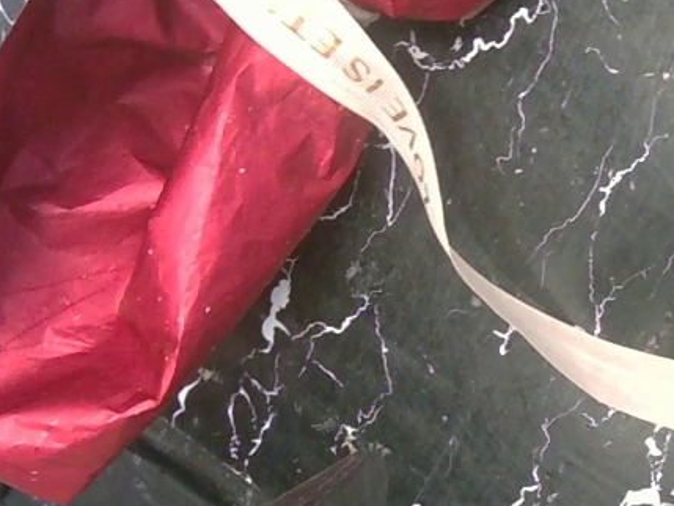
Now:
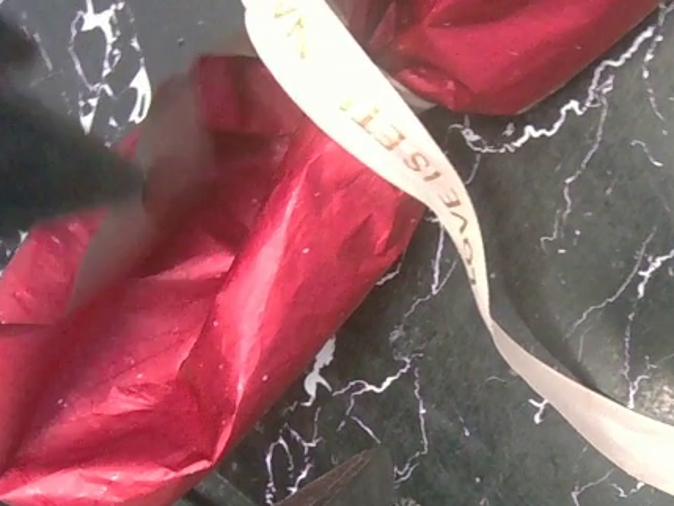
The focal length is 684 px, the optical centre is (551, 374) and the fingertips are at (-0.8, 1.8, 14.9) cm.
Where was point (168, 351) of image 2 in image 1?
[106, 290]
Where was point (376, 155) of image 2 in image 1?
[311, 64]
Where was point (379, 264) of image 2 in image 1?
[324, 188]
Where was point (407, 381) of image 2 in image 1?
[367, 319]
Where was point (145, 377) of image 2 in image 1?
[82, 319]
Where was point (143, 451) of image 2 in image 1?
[83, 394]
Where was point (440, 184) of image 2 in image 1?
[384, 94]
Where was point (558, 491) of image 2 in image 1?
[528, 424]
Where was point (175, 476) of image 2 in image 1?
[119, 418]
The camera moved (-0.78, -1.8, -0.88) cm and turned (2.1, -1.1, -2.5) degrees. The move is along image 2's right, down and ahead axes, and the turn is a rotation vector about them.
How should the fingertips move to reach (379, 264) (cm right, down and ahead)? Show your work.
In image 1: (324, 188)
Lens distortion: small
With the camera's turn undone = (324, 188) rotated by (-2.1, 1.1, 2.5) degrees = (348, 206)
Parallax in y = 206 - 264 = -58 px
Pixels from centre = 206 - 374 = -168 px
Depth = (focal length * move down - pixels from centre * move ahead) / parallax = (684 * (-1.8) - (-168) * (-0.88)) / (-58) = (-1231.2 - 147.84) / (-58) = -1379.04 / (-58) = 23.8 cm
Right of the camera = (x - centre x) * depth / focal length = (379 - 551) * 23.8 / 684 = -6.0 cm
Down from the camera = (y - centre y) * depth / focal length = (264 - 374) * 23.8 / 684 = -3.8 cm
From the fingertips = (right, down, depth) - fingertips = (-6.0, -3.8, 23.8) - (-0.8, 1.8, 14.9) = (-5.2, -5.6, 8.9) cm
Between the fingers? no
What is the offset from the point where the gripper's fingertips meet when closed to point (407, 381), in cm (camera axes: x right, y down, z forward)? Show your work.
In image 1: (367, 319)
Lens distortion: small
With the camera's turn undone = (367, 319) rotated by (-2.1, 1.1, 2.5) degrees = (383, 337)
Parallax in y = 337 - 381 = -44 px
Pixels from centre = 337 - 374 = -37 px
Depth = (focal length * move down - pixels from centre * move ahead) / parallax = (684 * (-1.8) - (-37) * (-0.88)) / (-44) = (-1231.2 - 32.56) / (-44) = -1263.76 / (-44) = 28.7 cm
Right of the camera = (x - centre x) * depth / focal length = (407 - 551) * 28.7 / 684 = -6.0 cm
Down from the camera = (y - centre y) * depth / focal length = (381 - 374) * 28.7 / 684 = 0.3 cm
From the fingertips = (right, down, depth) - fingertips = (-6.0, 0.3, 28.7) - (-0.8, 1.8, 14.9) = (-5.2, -1.5, 13.8) cm
Between the fingers? no
